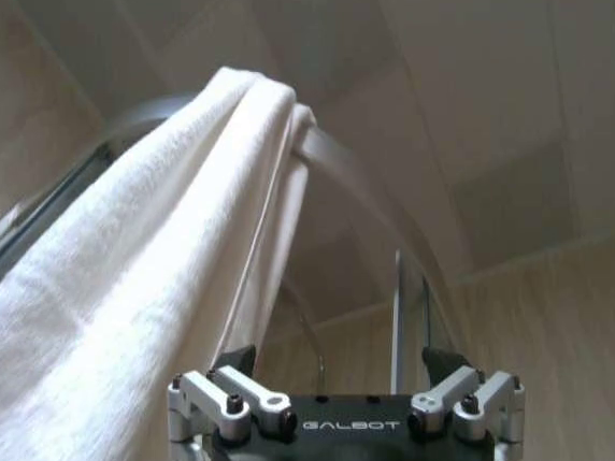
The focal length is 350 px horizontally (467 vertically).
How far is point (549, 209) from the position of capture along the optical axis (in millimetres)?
950

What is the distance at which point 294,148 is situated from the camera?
0.575m

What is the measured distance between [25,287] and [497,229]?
108.4 centimetres

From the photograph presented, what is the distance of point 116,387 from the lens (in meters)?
0.206

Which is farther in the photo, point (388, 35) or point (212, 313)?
point (388, 35)

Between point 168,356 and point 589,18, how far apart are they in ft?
3.083

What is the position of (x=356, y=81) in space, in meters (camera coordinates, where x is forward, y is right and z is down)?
(0.901, 0.126, -0.287)

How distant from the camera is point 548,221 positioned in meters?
0.967

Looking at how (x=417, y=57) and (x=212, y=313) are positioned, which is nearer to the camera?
(x=212, y=313)

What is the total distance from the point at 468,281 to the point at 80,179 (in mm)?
1072

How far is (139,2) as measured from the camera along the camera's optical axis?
3.030ft

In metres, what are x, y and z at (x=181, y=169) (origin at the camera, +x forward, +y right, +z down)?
(0.371, -0.132, -0.048)

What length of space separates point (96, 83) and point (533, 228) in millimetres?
1322

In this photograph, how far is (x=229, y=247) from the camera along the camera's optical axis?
0.336 meters

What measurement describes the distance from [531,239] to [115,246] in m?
1.090

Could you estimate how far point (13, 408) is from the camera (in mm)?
202

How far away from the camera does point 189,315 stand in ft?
0.847

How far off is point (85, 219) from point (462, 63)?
2.701 feet

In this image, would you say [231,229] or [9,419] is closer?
[9,419]

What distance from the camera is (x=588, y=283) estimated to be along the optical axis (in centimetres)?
91.5

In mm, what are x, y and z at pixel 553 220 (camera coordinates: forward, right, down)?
(964, 698, -21)

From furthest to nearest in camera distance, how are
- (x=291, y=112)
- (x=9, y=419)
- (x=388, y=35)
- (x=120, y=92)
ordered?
(x=120, y=92) → (x=388, y=35) → (x=291, y=112) → (x=9, y=419)

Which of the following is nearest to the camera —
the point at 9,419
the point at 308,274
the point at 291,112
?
the point at 9,419
